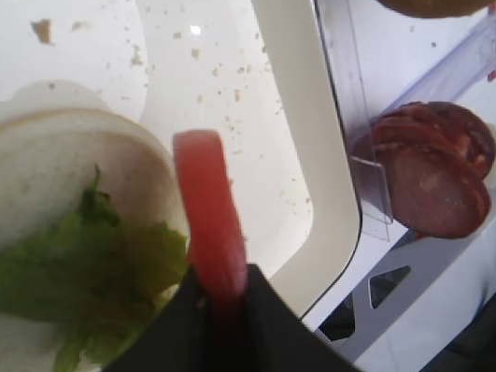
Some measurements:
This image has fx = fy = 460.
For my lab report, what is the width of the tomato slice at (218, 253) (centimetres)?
approximately 1 cm
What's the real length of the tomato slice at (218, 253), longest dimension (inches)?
approximately 2 in
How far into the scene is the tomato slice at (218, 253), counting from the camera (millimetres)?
approximately 103 mm
